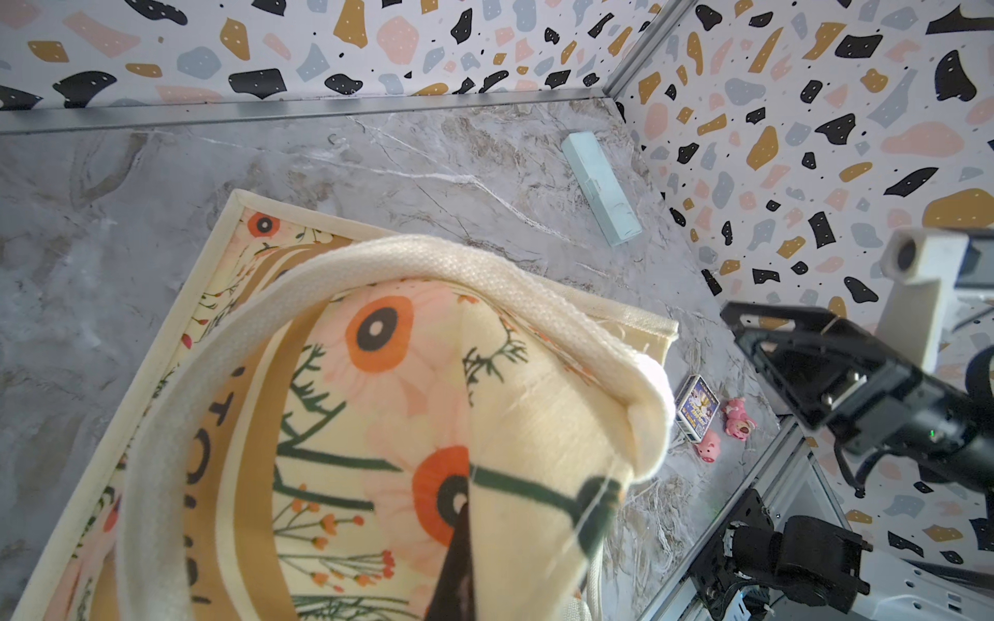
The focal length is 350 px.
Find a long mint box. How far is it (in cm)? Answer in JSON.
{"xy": [600, 187], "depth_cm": 59.3}
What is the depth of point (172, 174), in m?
0.35
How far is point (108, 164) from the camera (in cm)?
32.6
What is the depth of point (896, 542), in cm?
64.6
